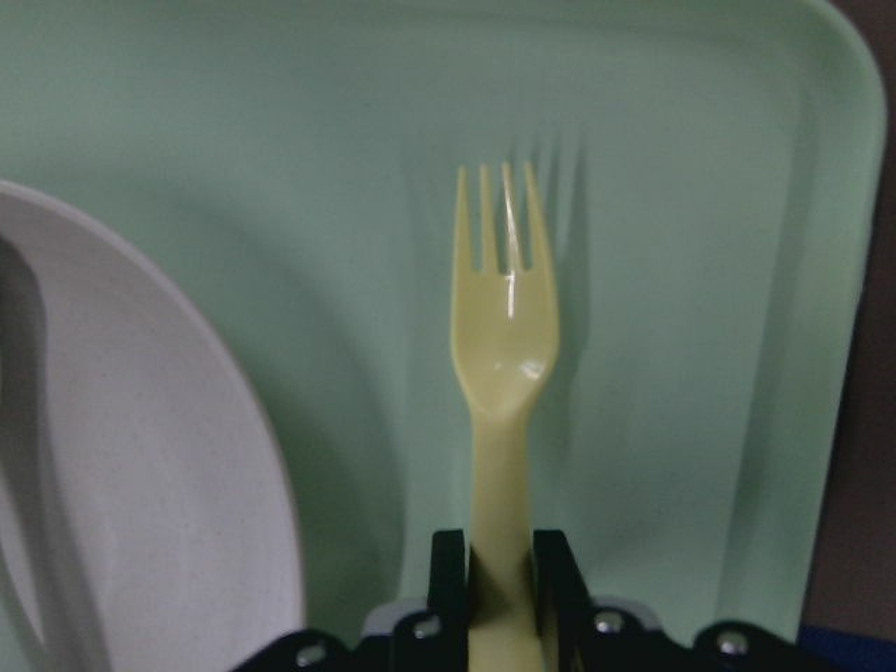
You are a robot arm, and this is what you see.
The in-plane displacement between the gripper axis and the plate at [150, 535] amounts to 9.2 cm to the left and 0.4 cm up.
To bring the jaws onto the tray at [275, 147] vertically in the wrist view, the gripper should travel 10.7 cm up.
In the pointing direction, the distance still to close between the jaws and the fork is 0.6 cm.
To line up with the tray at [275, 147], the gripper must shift left.
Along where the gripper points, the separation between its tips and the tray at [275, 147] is 2.4 cm.
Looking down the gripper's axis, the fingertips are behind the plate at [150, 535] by 1.2 cm.
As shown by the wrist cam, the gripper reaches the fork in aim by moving up.
